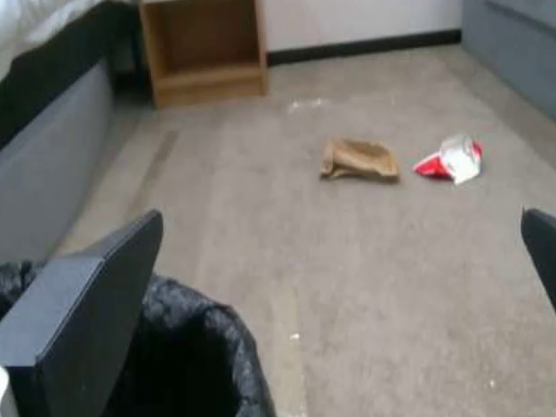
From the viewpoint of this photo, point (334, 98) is 145 cm away.
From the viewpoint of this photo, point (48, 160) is 93 cm away.
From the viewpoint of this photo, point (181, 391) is 31 cm away.
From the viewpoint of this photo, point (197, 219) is 96 cm away.
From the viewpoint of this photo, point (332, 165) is 102 cm away.
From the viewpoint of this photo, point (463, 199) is 89 cm away.
